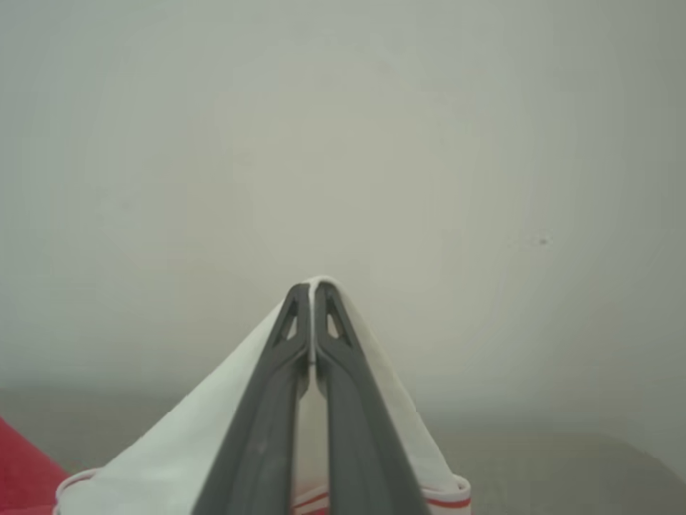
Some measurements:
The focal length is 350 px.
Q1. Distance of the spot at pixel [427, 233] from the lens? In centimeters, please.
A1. It's 49.0 cm away.

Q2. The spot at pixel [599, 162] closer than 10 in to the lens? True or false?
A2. false

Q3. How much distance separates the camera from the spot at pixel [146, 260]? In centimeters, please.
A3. Its depth is about 52.5 cm.

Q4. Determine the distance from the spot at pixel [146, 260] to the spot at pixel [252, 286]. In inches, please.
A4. They're about 6.8 in apart.

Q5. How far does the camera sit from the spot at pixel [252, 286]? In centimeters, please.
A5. I'd estimate 52.6 cm.

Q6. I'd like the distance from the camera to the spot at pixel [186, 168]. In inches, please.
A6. 19.1 in from the camera.

